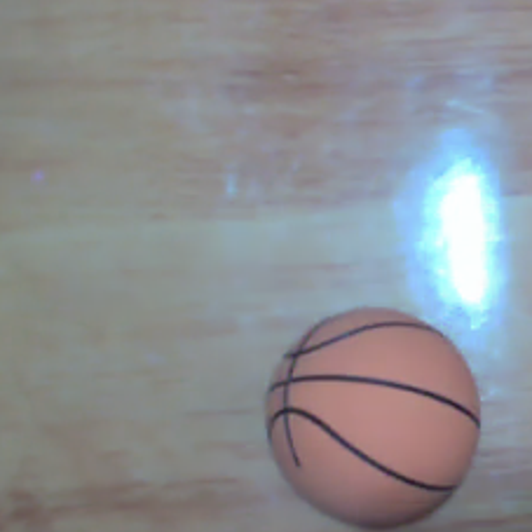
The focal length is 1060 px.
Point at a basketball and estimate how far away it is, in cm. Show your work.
Location: (376, 408)
Edge pixels: (373, 308), (373, 526)
Span in the image = 526 − 308 = 218 px
Physical span ≈ 5.9 cm
Distance = focal length × physical span ÷ span in the image = 1060 × 5.9 ÷ 218 = 28.7 cm
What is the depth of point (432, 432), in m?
0.28
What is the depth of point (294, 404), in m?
0.28
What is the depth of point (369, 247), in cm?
33.1
